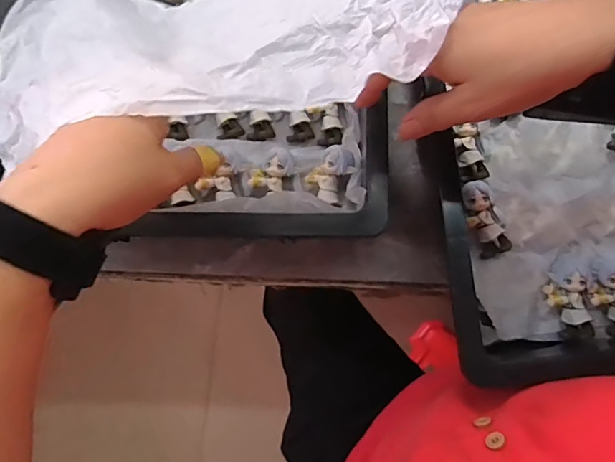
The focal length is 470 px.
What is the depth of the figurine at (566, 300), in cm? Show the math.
Opposite edges: (564, 253), (571, 339)
Real span: about 7.1 cm
Span in pixels = sqrt((571 - 564)^2 + (339 - 253)^2) = 86 px
Depth = focal length * real span / span in pixels = 470 * 7.1 / 86 = 38.8 cm
